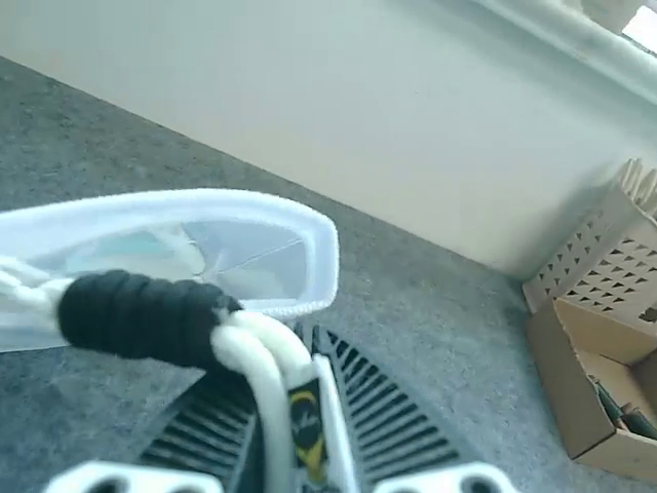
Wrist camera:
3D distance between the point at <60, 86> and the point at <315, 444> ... 20 inches.
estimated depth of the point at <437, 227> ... 23 inches.
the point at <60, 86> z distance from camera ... 18 inches.
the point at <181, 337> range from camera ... 4 inches.
